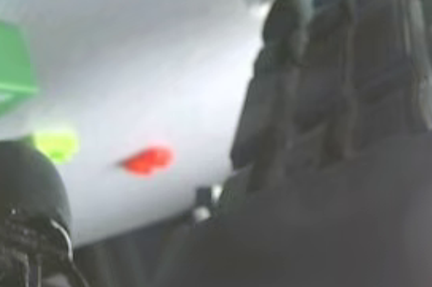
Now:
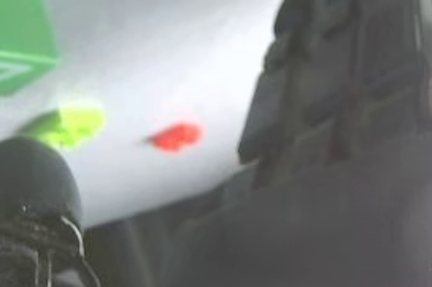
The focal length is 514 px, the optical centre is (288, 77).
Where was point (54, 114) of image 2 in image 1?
[29, 139]
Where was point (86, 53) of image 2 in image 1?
[62, 80]
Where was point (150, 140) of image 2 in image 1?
[122, 163]
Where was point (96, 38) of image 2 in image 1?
[71, 67]
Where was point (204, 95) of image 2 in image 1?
[175, 120]
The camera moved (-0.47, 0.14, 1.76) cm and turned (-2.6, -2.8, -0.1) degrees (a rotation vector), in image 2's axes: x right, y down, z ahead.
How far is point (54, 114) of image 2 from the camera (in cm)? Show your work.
Match in image 1: (29, 139)
Lens distortion: small
Without the rotation = (29, 139) rotated by (2.6, 2.8, 0.1) degrees = (61, 114)
Parallax in x = 61 − 54 = 7 px, too small to triangulate
Depth by eye ≈ 29.2 cm
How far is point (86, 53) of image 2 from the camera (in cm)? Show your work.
Match in image 1: (62, 80)
Lens distortion: small
Without the rotation = (62, 80) rotated by (2.6, 2.8, 0.1) degrees = (91, 56)
Parallax in x = 91 − 86 = 5 px, too small to triangulate
Depth by eye ≈ 24.1 cm
